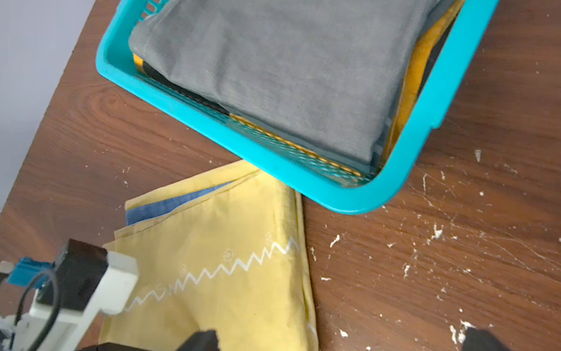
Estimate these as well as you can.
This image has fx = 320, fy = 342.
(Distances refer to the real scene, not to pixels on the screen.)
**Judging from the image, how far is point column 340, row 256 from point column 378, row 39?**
6.6 in

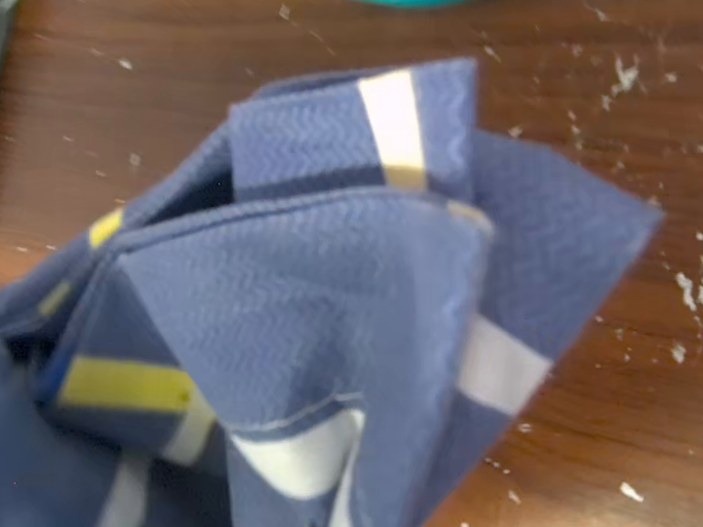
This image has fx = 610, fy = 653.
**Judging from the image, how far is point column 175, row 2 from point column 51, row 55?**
3.8 in

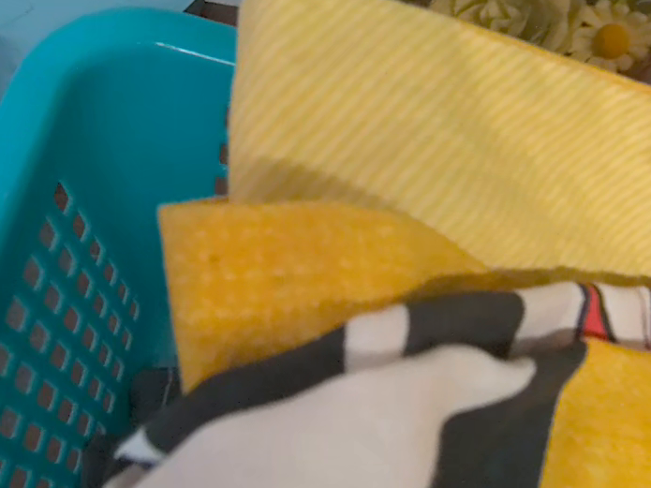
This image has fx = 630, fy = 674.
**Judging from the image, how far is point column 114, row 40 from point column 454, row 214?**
4.0 in

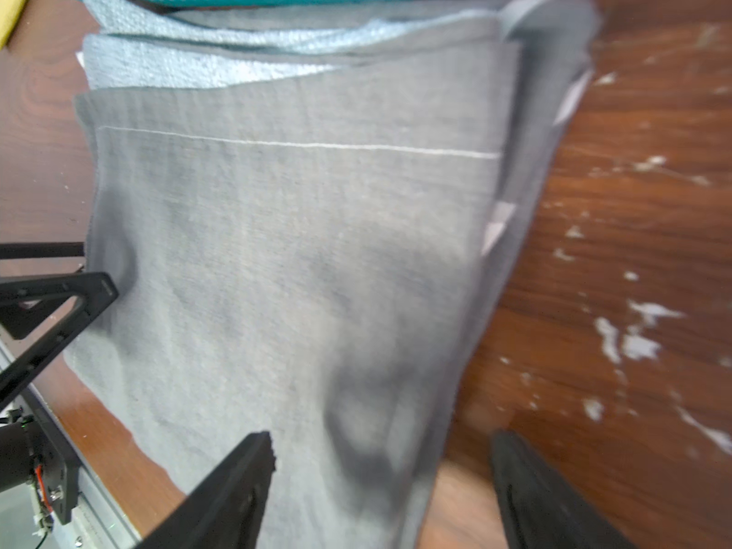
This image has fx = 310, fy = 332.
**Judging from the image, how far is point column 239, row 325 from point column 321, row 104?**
3.4 in

